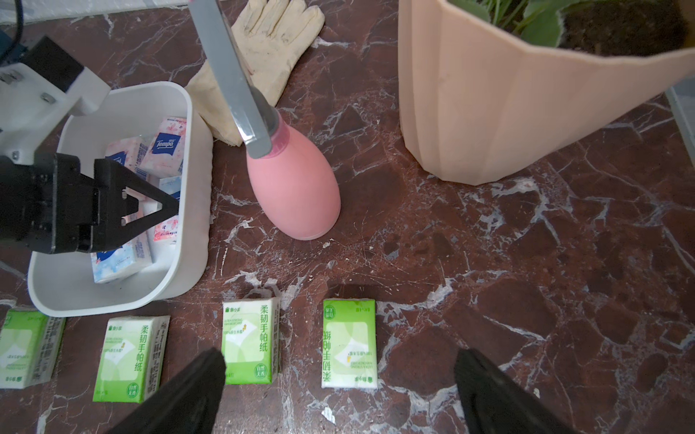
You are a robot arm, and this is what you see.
Suppose a half-photo thumbnail must exclude the part of the white storage box seen at (x=66, y=293). Which half, left or right, should it show?
right
If two balls were rolled at equal speed straight from the camera, one to the green pack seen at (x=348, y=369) and one to the cream glove, which object would be hit first, the green pack or the cream glove?
the green pack
Would shifting the gripper to the left, as the camera sees it, shrink its sideways misalignment with the cream glove?
yes
If the camera faces along -z, as in OpenGL, which would have the smaller z coordinate, the pink spray bottle seen at (x=290, y=172) or the cream glove?
the cream glove
Would the horizontal pixel coordinate of the centre be smaller than that of the white storage box seen at (x=66, y=293)?
no
